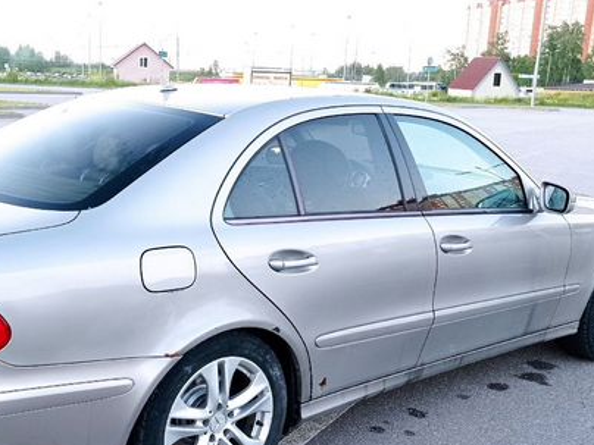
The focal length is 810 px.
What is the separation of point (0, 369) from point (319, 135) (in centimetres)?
169

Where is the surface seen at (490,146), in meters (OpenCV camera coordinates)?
(0.98, -0.39, 4.29)

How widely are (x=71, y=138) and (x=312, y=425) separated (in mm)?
1733

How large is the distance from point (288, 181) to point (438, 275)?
2.94 ft

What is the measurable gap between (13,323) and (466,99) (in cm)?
5850

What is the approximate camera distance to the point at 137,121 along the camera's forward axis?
3.36 m

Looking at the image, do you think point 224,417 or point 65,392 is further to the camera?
point 224,417

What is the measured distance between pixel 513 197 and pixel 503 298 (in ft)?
1.75

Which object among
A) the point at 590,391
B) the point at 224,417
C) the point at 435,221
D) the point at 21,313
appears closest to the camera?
the point at 21,313

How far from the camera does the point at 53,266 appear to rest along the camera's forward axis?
2485 millimetres

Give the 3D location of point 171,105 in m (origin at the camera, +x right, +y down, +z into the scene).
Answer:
(-0.54, -0.51, 3.47)

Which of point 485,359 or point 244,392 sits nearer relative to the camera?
point 244,392

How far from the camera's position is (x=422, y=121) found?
3974mm

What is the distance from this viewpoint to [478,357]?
415 cm

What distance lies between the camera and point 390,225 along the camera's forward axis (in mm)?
3539

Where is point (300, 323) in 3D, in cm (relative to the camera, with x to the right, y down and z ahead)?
(1, 39, 315)

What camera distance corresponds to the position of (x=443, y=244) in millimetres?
3731

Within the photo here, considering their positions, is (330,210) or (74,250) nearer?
(74,250)

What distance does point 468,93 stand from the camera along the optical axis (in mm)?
80893

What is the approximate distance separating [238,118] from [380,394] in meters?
1.48

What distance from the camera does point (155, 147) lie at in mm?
3072

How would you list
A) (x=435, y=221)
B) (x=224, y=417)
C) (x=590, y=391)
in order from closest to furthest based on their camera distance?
(x=224, y=417)
(x=435, y=221)
(x=590, y=391)

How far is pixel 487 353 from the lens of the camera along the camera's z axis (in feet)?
13.8
